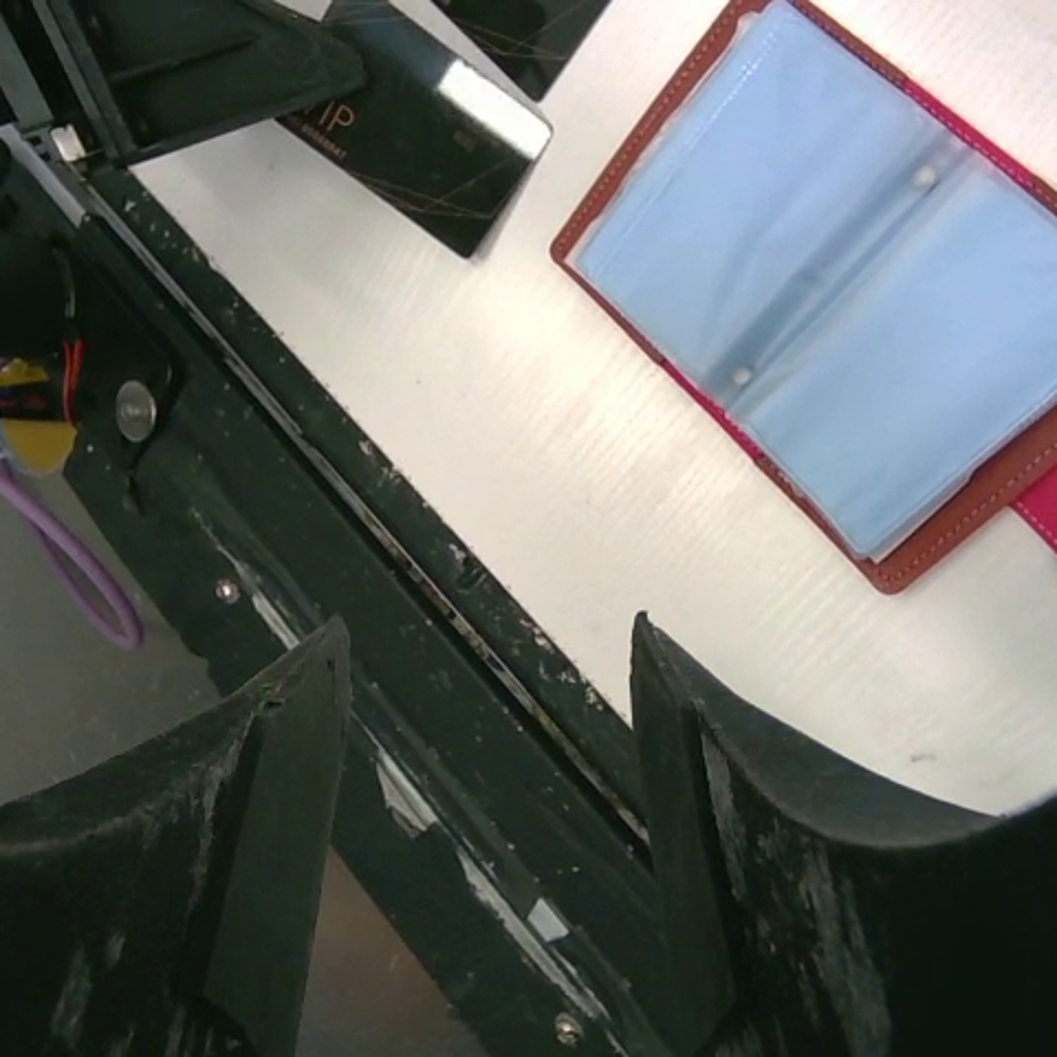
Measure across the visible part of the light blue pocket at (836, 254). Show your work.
Actual span ≈ 13.6 cm
Edges: (686, 104), (1016, 434)
Span in pixels = √((1016 − 686)² + (434 − 104)²) = 467 px
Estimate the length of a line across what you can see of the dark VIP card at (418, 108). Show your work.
Actual span ≈ 5.6 cm
Edges: (363, 184), (456, 58)
Span in pixels = √((456 − 363)² + (184 − 58)²) = 157 px
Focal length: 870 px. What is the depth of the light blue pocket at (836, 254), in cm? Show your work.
Distance = focal length × actual span ÷ span in pixels = 870 × 13.6 ÷ 467 = 25.3 cm
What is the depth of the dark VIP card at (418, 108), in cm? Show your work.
Distance = focal length × actual span ÷ span in pixels = 870 × 5.6 ÷ 157 = 31.0 cm
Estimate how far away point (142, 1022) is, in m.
0.07
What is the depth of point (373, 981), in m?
0.39
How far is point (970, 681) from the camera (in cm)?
24.7
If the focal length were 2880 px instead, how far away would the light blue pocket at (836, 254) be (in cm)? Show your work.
Distance = focal length × actual span ÷ span in pixels = 2880 × 13.6 ÷ 467 = 83.9 cm
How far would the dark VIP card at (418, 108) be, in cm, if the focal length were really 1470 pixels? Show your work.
Distance = focal length × actual span ÷ span in pixels = 1470 × 5.6 ÷ 157 = 52.4 cm
